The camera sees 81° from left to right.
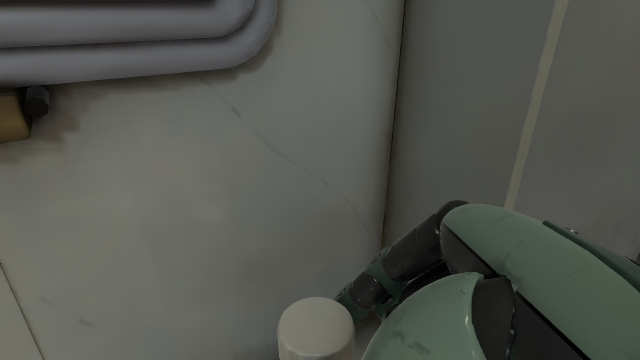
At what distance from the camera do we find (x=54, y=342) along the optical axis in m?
0.23

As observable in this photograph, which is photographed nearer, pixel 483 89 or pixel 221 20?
pixel 221 20

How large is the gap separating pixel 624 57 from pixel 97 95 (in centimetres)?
34.4

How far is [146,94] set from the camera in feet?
0.69

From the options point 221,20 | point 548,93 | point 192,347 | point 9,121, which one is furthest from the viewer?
point 192,347

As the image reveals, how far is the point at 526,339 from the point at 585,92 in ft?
0.85

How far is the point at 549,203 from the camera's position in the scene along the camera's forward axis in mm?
294

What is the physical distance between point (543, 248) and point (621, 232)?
1.560 feet

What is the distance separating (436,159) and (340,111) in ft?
0.27

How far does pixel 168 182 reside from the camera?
0.774 feet

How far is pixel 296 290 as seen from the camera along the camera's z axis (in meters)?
0.34

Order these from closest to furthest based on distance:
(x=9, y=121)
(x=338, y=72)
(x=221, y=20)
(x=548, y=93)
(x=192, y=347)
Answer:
(x=9, y=121), (x=221, y=20), (x=548, y=93), (x=338, y=72), (x=192, y=347)

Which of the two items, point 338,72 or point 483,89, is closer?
point 483,89

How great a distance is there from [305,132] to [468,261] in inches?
8.02

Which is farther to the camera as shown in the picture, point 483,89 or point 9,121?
point 483,89

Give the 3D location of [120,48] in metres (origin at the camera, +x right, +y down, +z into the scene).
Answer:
(-0.094, -0.062, 0.178)

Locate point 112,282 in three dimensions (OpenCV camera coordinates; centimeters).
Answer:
(-13.2, 6.5, 24.0)

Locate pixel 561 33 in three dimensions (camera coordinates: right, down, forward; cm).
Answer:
(13.7, -8.3, 21.5)

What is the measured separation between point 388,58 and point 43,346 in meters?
0.30

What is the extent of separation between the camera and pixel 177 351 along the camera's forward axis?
28.9 cm

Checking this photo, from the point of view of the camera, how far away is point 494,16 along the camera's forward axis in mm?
228

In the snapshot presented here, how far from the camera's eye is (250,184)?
0.27 meters

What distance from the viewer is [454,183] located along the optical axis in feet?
0.93
